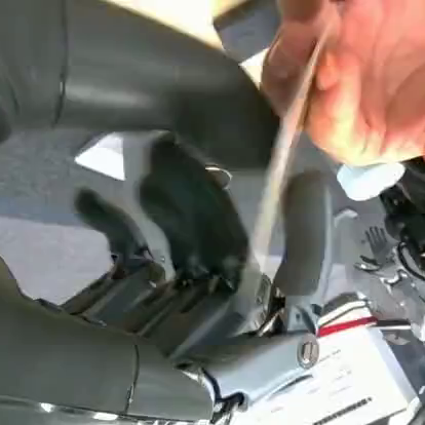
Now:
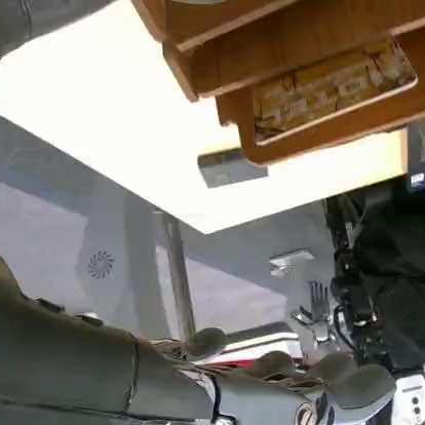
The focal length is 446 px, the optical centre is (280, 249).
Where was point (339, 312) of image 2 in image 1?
[402, 249]
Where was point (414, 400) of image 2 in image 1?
out of view
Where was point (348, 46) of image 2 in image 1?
out of view
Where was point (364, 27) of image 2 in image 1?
out of view
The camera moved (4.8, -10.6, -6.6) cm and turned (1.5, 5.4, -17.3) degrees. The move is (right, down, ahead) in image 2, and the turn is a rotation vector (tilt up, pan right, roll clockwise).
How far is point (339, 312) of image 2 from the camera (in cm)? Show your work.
In image 1: (402, 249)
Lens distortion: small
Corrected for the turn = (402, 249) rotated by (-1.5, -5.4, 17.3) degrees = (351, 290)
Parallax in y = 290 − 312 = -22 px
Pixels from centre = 290 − 249 = 41 px
Depth = (focal length × move down − pixels from centre × move ahead) / parallax = (446 × (-10.6) − 41 × (-6.6)) / (-22) = (-4727.6 − (-270.6)) / (-22) = -4457 / (-22) = 202.6 cm
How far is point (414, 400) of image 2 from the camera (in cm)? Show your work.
In image 1: out of view, so can't triangulate
Depth ≈ 184.0 cm
